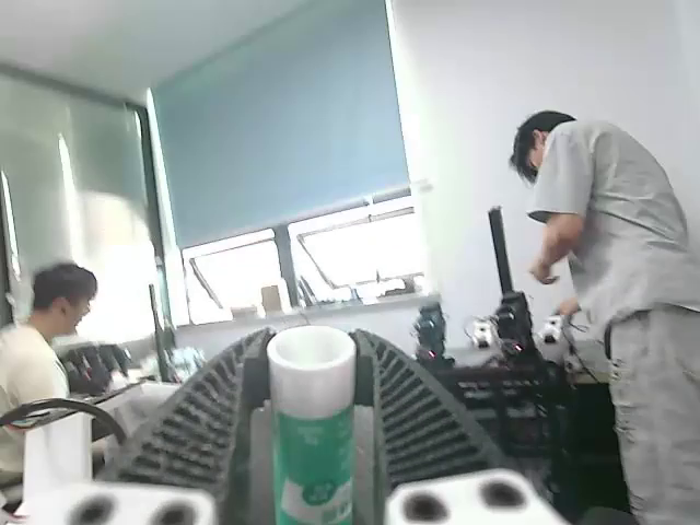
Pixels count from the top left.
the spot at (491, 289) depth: 1.87m
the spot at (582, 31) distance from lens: 1.67m
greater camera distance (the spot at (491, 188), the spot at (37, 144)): the spot at (37, 144)
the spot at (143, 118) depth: 2.95m
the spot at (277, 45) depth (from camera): 2.44m
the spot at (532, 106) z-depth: 1.78m
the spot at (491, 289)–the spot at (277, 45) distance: 1.57m
